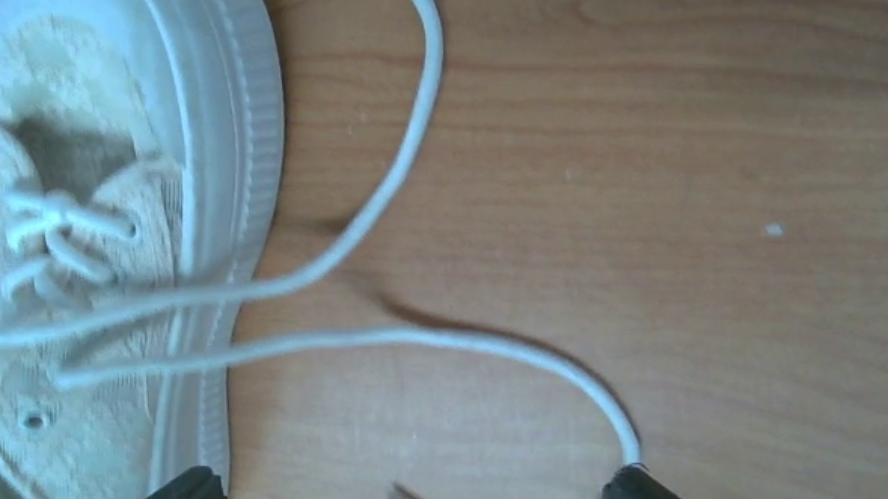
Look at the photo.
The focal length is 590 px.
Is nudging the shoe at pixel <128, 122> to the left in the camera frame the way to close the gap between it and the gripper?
no
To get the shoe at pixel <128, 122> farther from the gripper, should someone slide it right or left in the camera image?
left
